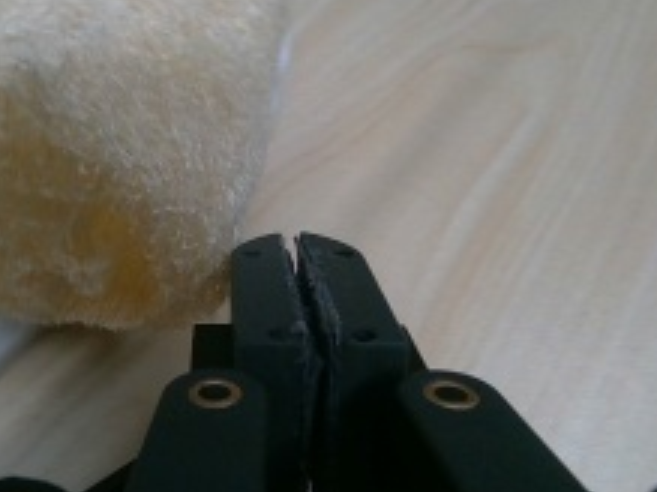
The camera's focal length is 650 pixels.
Question: What's the straight distance from pixel (103, 280) over to the point near (49, 115)?
Answer: 0.029 meters

Question: Pixel (490, 58) and pixel (367, 355): which is further from the camera?
Answer: Pixel (490, 58)

Question: Tell me which of pixel (553, 82) and pixel (58, 124) is more distant from the lens.
Answer: Pixel (553, 82)

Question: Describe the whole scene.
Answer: A black two-jawed gripper reaches in from the bottom of the view with its jaws together, and a brass-coloured ring is visible on each side. At the upper left is a fuzzy, cream-coloured object with a yellow-orange tint on its lower part. Beneath everything is a light surface with a wood-grain pattern, and the image is somewhat blurry.

Question: Which is nearer in depth, pixel (532, 265) or the point near (49, 115)?
Answer: The point near (49, 115)

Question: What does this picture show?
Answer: A black gripper with its jaws closed is over a pale wood-grain surface, next to a fuzzy cream and yellowish object.

